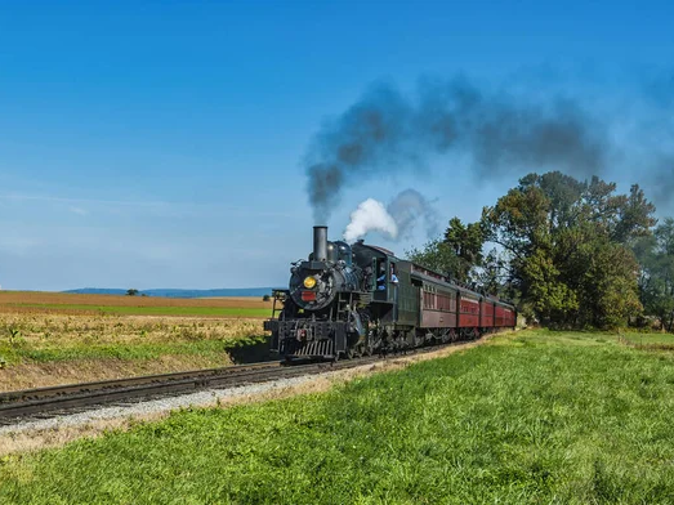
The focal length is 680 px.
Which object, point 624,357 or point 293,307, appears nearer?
point 293,307

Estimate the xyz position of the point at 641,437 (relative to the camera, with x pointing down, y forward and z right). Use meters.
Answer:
(3.24, 11.78, 5.32)

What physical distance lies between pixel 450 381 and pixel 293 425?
668 centimetres

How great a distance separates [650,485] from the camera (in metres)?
8.52

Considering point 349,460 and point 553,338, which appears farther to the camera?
point 553,338

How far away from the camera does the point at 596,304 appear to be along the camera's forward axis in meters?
74.8

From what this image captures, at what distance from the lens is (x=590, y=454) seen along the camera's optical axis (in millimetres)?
9928

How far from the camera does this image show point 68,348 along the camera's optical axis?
23.9 meters

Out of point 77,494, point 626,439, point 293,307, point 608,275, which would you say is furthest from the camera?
point 608,275

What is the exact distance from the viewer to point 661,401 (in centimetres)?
1616

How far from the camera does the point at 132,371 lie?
23597 mm

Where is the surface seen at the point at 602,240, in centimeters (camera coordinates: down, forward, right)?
(-137, 7574, 2983)

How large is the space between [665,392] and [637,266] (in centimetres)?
6230

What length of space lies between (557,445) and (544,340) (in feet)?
135

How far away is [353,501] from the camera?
24.6 feet

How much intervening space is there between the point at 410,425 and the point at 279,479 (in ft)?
12.2

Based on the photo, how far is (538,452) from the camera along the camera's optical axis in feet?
31.9

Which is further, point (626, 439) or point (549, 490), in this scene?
point (626, 439)

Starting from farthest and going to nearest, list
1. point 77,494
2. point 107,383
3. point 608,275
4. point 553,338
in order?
1. point 608,275
2. point 553,338
3. point 107,383
4. point 77,494

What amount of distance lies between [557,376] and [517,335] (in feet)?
127

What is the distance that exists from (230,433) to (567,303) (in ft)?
227

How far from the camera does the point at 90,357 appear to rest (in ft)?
75.0

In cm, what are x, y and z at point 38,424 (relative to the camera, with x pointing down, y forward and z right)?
(302, 1206, -525)
